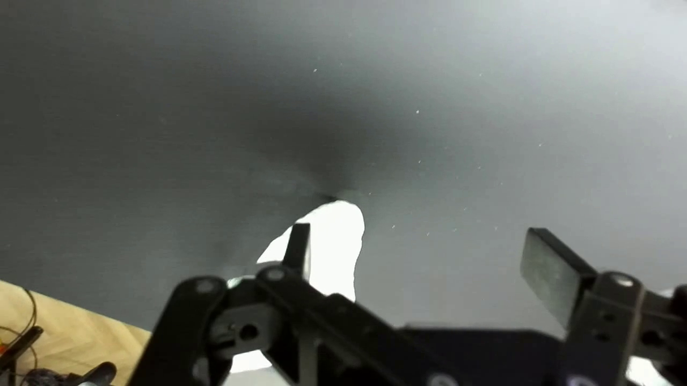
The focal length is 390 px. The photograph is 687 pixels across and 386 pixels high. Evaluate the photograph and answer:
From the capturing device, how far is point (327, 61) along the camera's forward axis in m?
0.428

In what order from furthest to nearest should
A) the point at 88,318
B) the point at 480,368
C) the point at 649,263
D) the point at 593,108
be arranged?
the point at 88,318
the point at 649,263
the point at 593,108
the point at 480,368

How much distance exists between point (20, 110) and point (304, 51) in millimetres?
360

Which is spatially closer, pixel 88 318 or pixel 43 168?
pixel 43 168

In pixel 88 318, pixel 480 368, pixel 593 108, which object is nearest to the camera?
pixel 480 368

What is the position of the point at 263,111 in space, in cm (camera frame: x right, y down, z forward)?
(-9.5, -9.7, 45.8)

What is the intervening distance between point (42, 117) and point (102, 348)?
189.6 centimetres

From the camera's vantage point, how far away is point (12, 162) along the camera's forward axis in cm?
51.4

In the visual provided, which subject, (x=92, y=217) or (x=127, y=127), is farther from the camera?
(x=92, y=217)

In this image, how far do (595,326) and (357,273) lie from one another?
1.553 feet

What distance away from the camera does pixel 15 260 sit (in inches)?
23.24

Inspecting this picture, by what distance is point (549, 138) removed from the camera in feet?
1.472

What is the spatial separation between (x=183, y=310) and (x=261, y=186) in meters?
0.412

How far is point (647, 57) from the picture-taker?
405 millimetres

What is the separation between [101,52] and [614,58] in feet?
1.819

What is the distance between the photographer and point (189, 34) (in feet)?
1.400

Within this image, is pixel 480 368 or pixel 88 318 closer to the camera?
pixel 480 368

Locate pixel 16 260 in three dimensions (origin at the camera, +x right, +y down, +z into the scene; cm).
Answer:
(-49.3, 9.9, 59.0)

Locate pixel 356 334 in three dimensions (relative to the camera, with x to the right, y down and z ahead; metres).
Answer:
(0.002, 0.030, 0.084)

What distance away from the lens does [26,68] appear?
457 mm

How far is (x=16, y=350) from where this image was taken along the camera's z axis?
1941 mm

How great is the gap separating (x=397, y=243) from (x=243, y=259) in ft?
0.709

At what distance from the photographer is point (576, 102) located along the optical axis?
429 mm
